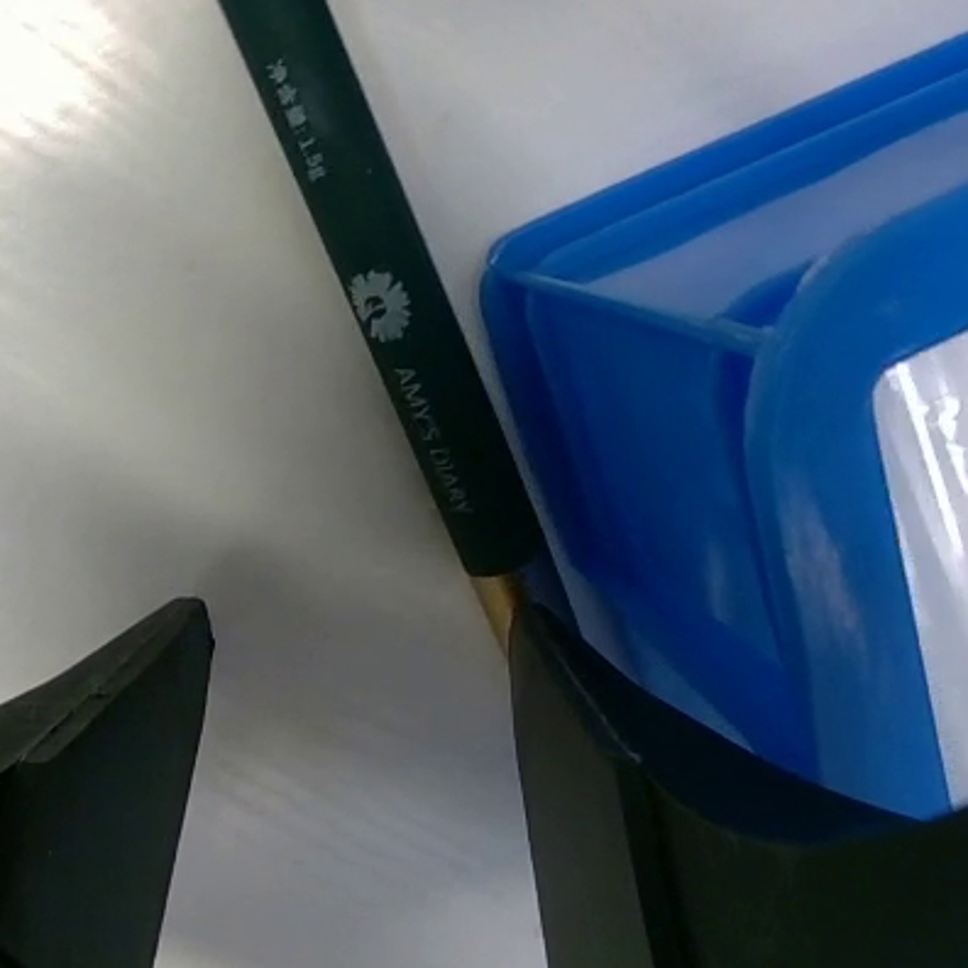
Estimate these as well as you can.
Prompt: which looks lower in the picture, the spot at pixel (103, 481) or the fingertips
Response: The fingertips.

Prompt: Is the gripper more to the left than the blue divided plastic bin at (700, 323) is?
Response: Yes.

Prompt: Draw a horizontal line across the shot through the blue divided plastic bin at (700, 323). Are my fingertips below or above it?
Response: Below.

